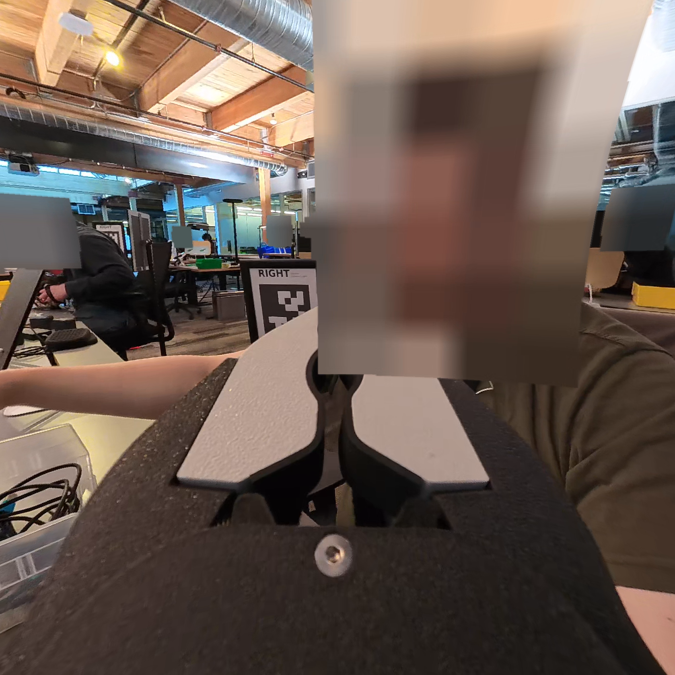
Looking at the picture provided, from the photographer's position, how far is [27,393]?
0.38 meters

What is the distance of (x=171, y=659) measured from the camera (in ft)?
0.13

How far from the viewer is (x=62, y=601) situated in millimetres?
49

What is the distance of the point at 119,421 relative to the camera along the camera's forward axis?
67.3 cm

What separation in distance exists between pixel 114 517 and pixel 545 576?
0.07 metres

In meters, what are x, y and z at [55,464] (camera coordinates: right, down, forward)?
(-0.399, 0.177, 0.467)

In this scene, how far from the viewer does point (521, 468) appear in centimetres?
6.7

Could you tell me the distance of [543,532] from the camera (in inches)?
2.25

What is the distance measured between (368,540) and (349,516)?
524 mm

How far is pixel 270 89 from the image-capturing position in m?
4.72

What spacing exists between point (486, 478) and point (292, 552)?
40 mm

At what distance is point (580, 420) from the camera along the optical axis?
0.31 m

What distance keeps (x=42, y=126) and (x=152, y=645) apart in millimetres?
6991

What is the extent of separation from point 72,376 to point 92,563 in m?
0.44

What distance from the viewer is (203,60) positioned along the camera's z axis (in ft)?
11.86

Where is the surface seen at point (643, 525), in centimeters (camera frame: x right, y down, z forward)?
(22.8, 13.9, 24.6)

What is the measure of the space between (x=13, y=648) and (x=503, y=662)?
6.4cm

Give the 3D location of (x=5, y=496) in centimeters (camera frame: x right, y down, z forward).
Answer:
(-43.7, 20.9, 43.6)
